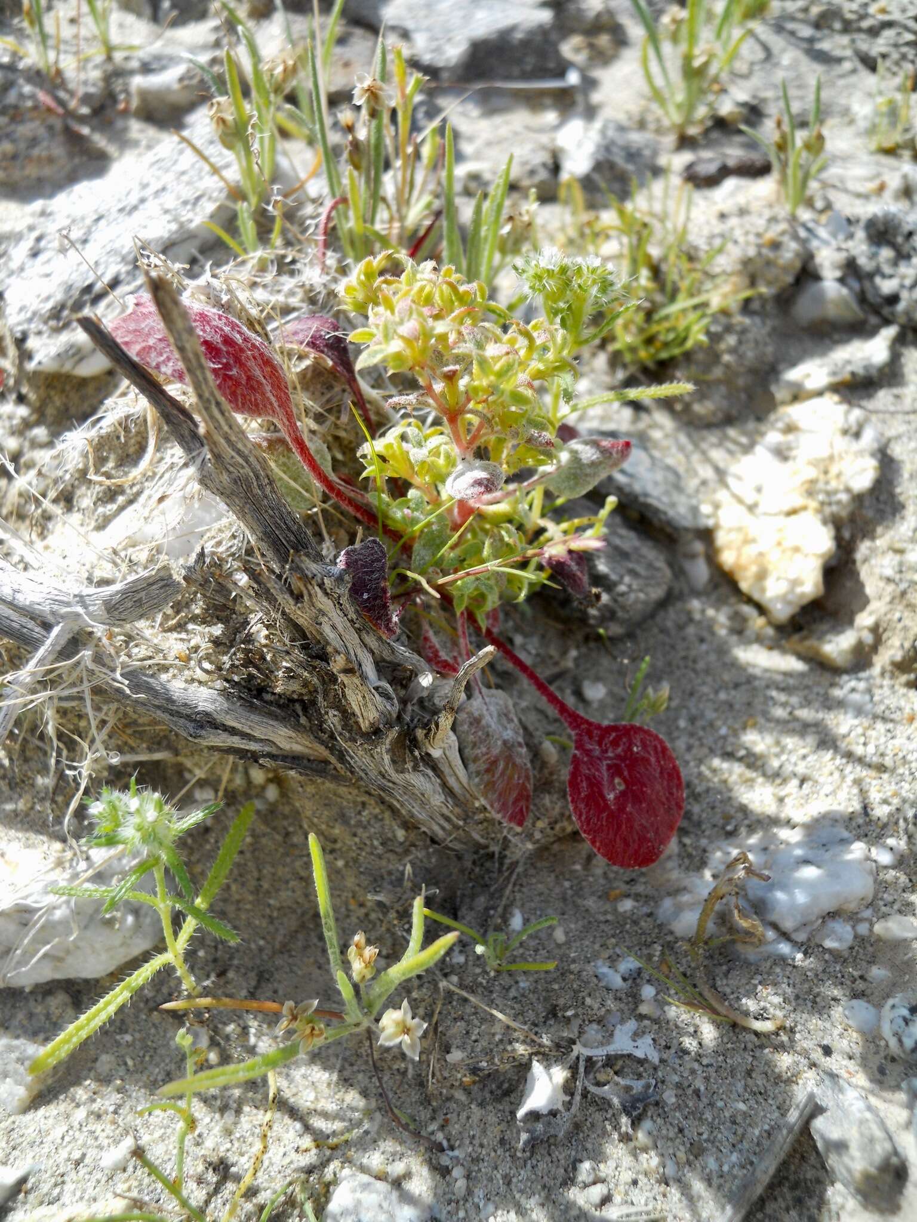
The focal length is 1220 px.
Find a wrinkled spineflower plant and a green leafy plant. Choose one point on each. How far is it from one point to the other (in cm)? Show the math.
Wrinkled spineflower plant: at (468, 488), depth ≈ 20.1 cm
Green leafy plant: at (485, 420), depth ≈ 20.4 cm
Offset in the image plane ≈ 1.2 cm
Depth offset = 20.4 − 20.1 = 0.3 cm
Straight-line distance = √(offset in the image plane² + depth offset²) = √(1.2² + 0.3²) = 1.2 cm
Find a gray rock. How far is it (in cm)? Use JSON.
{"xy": [626, 578], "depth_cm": 27.2}
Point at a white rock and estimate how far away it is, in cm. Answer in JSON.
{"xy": [794, 501], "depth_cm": 27.8}
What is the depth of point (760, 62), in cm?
35.7
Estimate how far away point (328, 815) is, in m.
0.239
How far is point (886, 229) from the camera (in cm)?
30.1
